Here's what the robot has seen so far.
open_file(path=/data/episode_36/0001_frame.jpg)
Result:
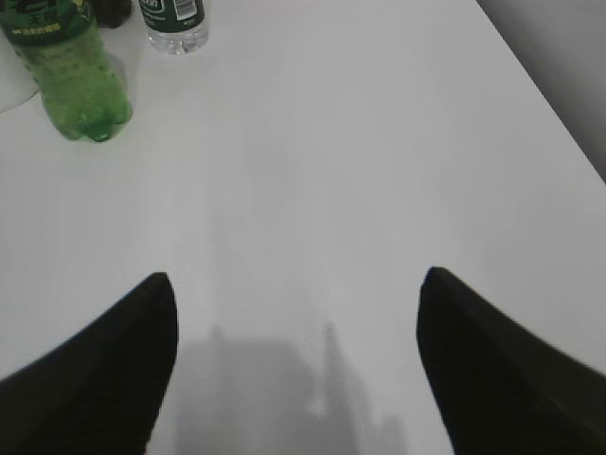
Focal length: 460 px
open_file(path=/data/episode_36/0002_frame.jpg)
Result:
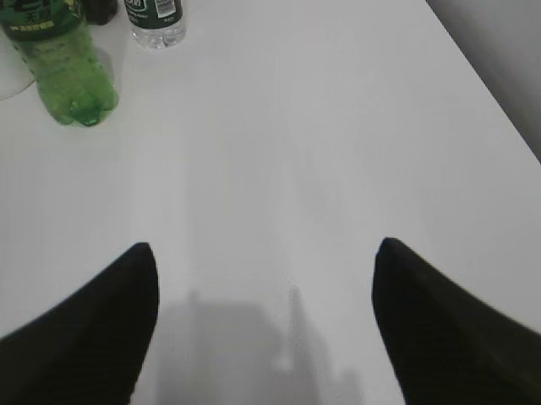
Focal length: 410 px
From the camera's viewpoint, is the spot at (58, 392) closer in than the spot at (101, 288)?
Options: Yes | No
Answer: Yes
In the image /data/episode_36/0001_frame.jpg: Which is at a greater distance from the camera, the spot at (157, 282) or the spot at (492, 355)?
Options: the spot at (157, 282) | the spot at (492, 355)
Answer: the spot at (157, 282)
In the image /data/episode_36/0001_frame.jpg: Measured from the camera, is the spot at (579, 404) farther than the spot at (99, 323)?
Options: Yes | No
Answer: No
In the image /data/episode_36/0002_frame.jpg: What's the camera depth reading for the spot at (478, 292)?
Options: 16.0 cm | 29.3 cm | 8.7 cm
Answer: 29.3 cm
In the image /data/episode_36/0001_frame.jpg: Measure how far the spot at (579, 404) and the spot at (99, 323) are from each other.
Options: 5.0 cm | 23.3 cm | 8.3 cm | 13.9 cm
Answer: 8.3 cm
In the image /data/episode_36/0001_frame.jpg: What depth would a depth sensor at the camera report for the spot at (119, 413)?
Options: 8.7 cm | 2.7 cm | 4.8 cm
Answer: 8.7 cm
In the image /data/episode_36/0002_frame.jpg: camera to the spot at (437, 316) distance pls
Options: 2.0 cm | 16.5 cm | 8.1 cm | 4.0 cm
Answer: 8.1 cm
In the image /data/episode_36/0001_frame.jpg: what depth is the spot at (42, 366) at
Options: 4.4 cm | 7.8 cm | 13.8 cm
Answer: 7.8 cm
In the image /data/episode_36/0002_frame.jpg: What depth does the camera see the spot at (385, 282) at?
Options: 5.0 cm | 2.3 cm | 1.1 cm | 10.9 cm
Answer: 10.9 cm
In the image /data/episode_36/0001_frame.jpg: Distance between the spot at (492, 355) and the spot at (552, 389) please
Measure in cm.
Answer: 1.3 cm
